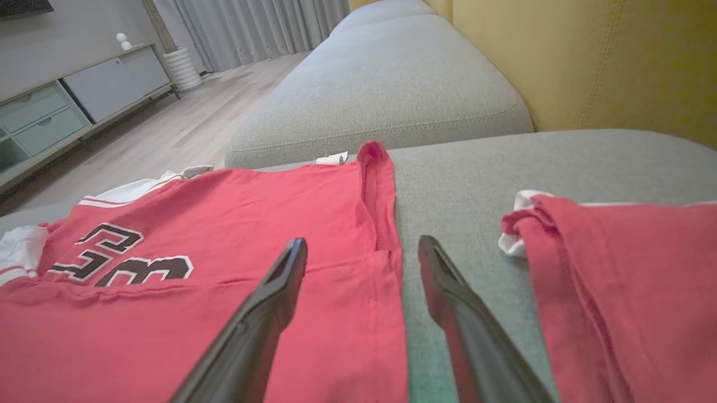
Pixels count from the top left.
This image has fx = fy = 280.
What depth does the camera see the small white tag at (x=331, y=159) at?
about 29.4 centimeters

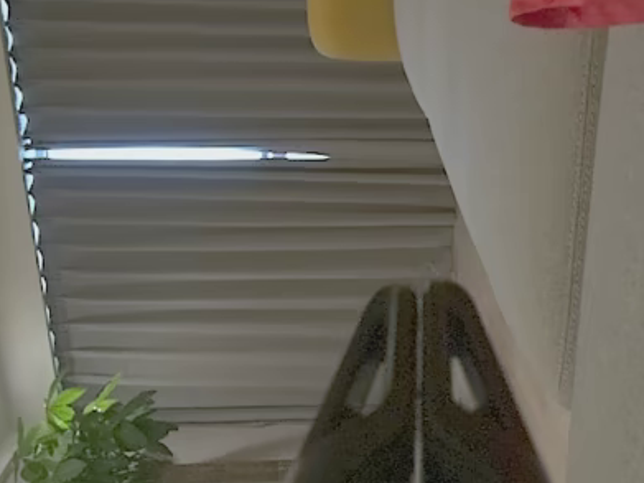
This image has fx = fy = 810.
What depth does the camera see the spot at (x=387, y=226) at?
about 394.2 centimeters

